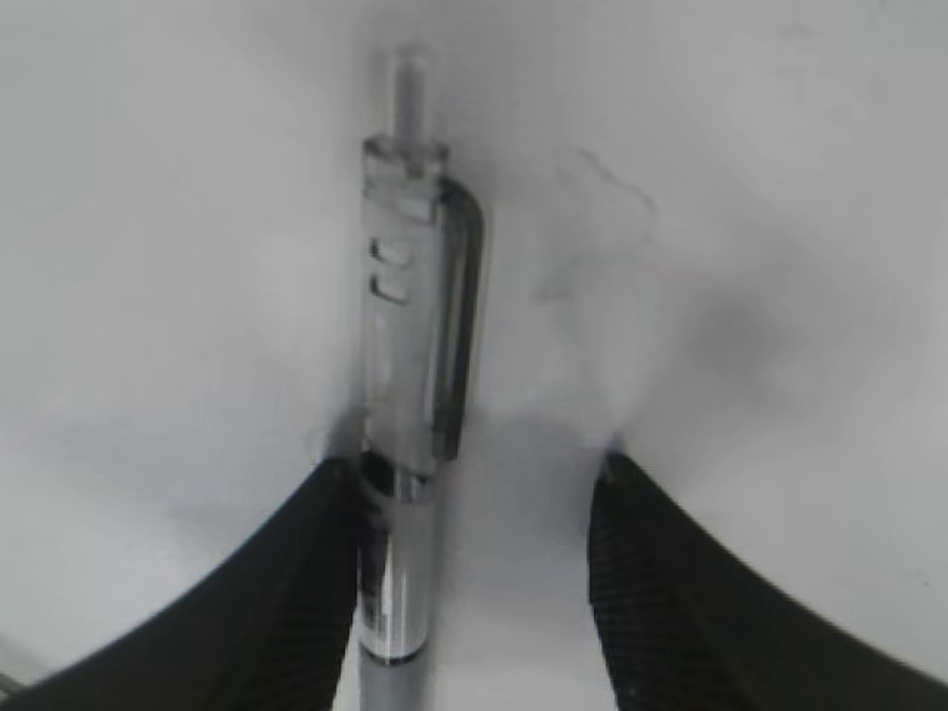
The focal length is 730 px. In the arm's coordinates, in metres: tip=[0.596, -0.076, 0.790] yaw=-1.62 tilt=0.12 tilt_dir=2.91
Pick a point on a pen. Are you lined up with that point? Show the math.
Pen: pixel (411, 431)
Spot straight below the gripper: (469, 480)
Offset right in the picture ≈ -0.009 m
Offset up in the picture ≈ 0.018 m
Picture right, in the arm's axes = (cos(yaw), sin(yaw)) = (cos(-1.62), sin(-1.62)) = (-0.049, -0.999)
Picture up, in the arm's axes = (-sin(yaw), cos(yaw)) = (0.999, -0.049)
Move = offset right × picture right + offset up × picture up = -0.009 × (-0.049, -0.999) + 0.018 × (0.999, -0.049) = (0.018, 0.008) m
New position = tip + move = (0.596, -0.076) + (0.018, 0.008) = (0.614, -0.068) m
Length of the move = √(0.018² + 0.008²) = 0.01970 m
Lined up (within 0.02 m)? 0.01970 < 0.02, so yes
